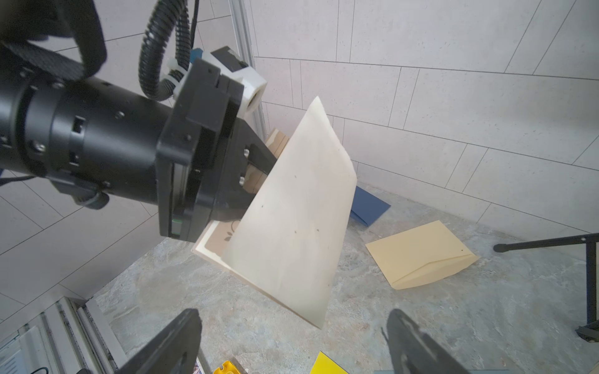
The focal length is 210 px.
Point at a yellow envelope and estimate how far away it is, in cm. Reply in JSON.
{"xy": [421, 255], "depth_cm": 50.8}
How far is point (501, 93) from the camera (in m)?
0.40
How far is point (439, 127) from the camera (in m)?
0.49
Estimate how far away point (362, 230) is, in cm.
57.7
